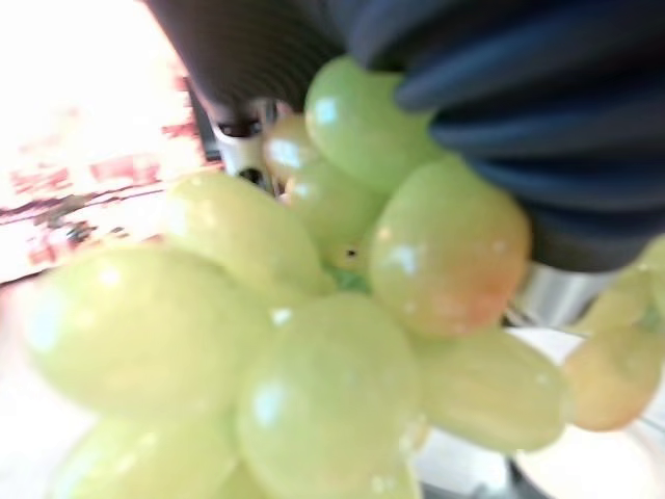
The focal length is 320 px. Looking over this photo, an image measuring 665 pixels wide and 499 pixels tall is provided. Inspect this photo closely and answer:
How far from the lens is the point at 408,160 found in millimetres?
64

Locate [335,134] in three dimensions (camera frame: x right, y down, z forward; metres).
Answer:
(-0.001, -0.030, 0.073)

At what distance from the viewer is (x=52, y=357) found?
4.7 centimetres

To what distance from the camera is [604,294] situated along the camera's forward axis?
3.50 inches

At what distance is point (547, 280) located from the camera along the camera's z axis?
0.061 m

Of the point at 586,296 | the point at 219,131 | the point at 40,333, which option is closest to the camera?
the point at 40,333

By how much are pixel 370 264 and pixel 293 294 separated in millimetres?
22

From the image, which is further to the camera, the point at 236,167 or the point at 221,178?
the point at 236,167

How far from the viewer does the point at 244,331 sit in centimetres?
7.6

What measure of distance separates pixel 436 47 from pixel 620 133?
0.031 m

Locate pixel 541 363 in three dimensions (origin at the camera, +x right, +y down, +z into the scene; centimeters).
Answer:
(4.5, 2.1, 7.3)

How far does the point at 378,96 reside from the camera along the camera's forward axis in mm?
67

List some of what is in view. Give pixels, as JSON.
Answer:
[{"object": "grapes", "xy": [312, 343]}]

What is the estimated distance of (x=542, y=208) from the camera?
52 millimetres

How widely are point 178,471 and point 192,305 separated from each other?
1.64 inches

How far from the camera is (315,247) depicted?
8.2cm

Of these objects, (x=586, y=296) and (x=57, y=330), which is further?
(x=586, y=296)

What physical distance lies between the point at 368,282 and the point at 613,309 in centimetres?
7.8
